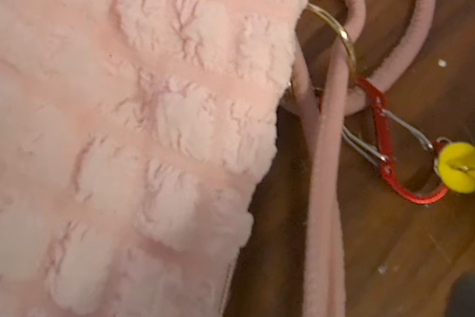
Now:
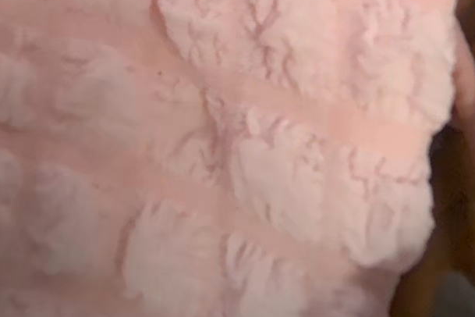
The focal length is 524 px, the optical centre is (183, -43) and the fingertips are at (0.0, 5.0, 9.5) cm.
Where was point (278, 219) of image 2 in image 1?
[185, 144]
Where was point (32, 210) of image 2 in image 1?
[24, 128]
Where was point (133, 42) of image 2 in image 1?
[96, 32]
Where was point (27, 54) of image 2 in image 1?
[30, 25]
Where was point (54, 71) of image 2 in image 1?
[45, 40]
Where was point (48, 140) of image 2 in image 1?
[38, 84]
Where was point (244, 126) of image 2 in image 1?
[167, 87]
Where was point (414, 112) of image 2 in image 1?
[269, 81]
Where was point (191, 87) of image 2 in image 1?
[130, 67]
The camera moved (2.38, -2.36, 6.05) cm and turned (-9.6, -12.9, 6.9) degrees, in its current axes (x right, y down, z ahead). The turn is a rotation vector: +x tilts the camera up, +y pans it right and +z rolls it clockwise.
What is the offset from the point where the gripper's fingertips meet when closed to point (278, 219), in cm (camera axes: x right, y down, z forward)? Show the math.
Same point in image 1: (185, 144)
Lens distortion: small
Without the rotation = (185, 144) rotated by (9.6, 12.9, -6.9) degrees = (320, 45)
Shift in y = 45 - 219 = -174 px
Pixels from centre = 45 - (-43) = 88 px
Depth = (focal length * move down - pixels from centre * move ahead) / shift = (524 * (-2.36) - 88 * 6.05) / (-174) = (-1236.64 - 532.4) / (-174) = -1769.04 / (-174) = 10.2 cm
Right of the camera ~ 1.8 cm
Down from the camera ~ 4.8 cm
Offset = (right, down, depth) - fingertips = (1.8, 4.8, 10.2) - (0.0, 5.0, 9.5) = (1.8, -0.2, 0.7) cm
Would the fingertips close on that exact spot? maybe
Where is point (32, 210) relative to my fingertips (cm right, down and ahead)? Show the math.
Same point in image 1: (24, 128)
Lens distortion: small
Without the rotation = (24, 128) rotated by (9.6, 12.9, -6.9) degrees = (165, 40)
Shift in y = 40 - 210 = -170 px
Pixels from centre = 40 - (-43) = 83 px
Depth = (focal length * move down - pixels from centre * move ahead) / shift = (524 * (-2.36) - 83 * 6.05) / (-170) = (-1236.64 - 502.15) / (-170) = -1738.79 / (-170) = 10.2 cm
Right of the camera ~ -3.0 cm
Down from the camera ~ 4.6 cm
Offset = (right, down, depth) - fingertips = (-3.0, 4.6, 10.2) - (0.0, 5.0, 9.5) = (-3.0, -0.4, 0.7) cm
Would the fingertips close on that exact spot? maybe
